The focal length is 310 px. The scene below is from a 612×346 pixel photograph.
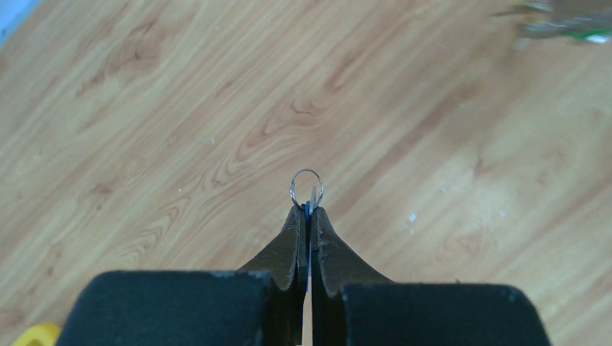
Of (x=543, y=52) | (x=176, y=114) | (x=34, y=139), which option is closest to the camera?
(x=543, y=52)

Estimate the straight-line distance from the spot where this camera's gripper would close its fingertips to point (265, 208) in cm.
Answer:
17.7

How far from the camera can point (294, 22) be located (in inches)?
12.85

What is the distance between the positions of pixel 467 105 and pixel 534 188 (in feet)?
0.315

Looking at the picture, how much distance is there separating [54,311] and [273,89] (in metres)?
0.355

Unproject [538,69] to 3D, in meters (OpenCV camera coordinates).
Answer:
(0.209, -0.098, 0.284)

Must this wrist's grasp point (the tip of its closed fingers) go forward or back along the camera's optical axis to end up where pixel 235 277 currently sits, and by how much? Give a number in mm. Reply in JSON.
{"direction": "back", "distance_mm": 116}

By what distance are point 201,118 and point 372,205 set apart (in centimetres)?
20.3

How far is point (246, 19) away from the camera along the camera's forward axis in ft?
1.102

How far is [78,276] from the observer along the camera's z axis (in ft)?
1.152

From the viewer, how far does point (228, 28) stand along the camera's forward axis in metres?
0.339

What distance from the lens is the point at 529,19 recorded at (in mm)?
288

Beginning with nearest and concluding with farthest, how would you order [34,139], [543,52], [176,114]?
[543,52]
[176,114]
[34,139]

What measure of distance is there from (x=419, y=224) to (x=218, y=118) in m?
0.232

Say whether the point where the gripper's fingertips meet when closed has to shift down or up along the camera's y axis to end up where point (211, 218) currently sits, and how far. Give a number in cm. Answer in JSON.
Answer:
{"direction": "down", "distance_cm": 2.7}

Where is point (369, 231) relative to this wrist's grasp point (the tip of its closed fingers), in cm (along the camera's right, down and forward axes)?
(5.7, 3.6, 15.1)

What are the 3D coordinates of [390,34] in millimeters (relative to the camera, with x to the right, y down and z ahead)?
(78, -141, 309)

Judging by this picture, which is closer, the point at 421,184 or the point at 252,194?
the point at 421,184

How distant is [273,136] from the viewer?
1.058 ft

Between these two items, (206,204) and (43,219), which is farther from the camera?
(43,219)

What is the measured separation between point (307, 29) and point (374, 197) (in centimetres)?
18.7

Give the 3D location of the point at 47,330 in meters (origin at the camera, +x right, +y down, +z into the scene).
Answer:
(-0.243, 0.142, 0.284)

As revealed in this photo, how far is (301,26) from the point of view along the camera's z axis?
0.325 metres

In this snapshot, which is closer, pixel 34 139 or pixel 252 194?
pixel 252 194

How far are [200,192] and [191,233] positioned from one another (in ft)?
0.144

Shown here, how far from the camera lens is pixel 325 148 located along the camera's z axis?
1.026 ft

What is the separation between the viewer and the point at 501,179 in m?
0.284
